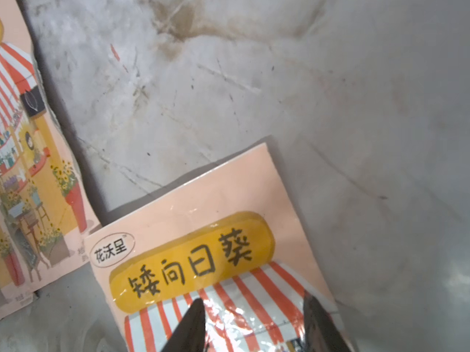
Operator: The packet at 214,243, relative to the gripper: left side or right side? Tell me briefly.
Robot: It's left for the packet at 214,243.
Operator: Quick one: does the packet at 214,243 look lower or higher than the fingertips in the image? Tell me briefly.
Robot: The packet at 214,243 is higher in the image.
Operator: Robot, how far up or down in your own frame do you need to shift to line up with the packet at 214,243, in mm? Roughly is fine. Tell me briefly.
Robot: A correction of 17 mm up.
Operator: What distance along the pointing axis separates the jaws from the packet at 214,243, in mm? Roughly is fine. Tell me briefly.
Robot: Estimated 17 mm.
